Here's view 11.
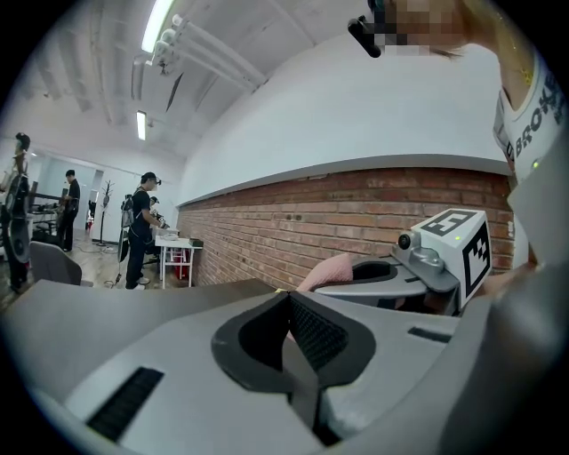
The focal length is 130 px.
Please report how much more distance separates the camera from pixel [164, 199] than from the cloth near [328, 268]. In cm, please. 314.5 cm
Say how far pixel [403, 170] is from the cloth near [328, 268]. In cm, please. 62.7 cm
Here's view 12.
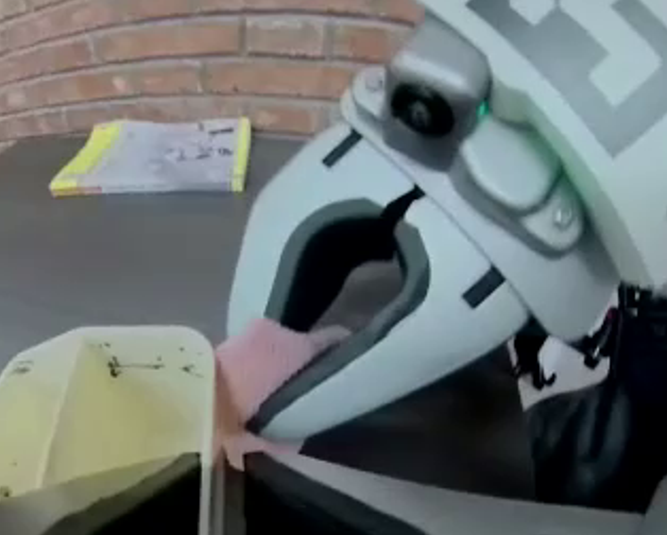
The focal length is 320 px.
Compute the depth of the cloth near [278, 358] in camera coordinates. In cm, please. 10.4 cm
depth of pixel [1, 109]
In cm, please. 39.5 cm
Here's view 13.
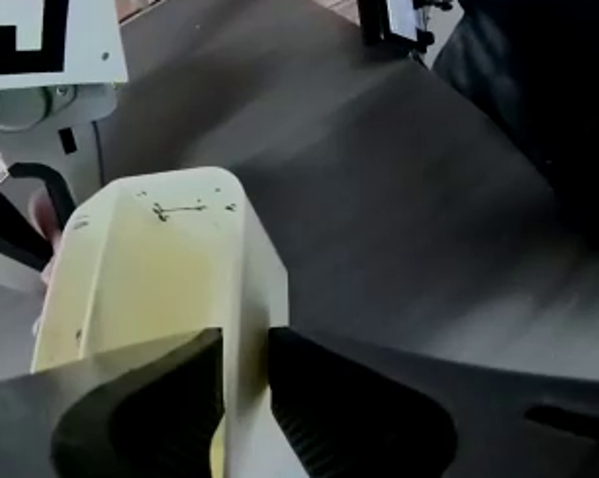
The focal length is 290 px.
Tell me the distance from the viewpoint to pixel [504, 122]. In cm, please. 21.0 cm
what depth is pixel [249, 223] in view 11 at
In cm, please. 104.5 cm
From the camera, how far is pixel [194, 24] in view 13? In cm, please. 30.7 cm
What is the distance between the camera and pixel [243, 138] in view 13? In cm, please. 23.7 cm
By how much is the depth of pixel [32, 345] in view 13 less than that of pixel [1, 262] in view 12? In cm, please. 3.6 cm
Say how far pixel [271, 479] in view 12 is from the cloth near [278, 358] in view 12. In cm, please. 3.9 cm
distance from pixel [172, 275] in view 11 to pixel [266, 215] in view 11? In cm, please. 262.7 cm
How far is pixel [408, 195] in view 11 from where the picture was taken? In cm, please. 43.2 cm
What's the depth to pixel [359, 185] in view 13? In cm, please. 21.2 cm
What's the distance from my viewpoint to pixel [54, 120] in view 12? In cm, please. 43.9 cm
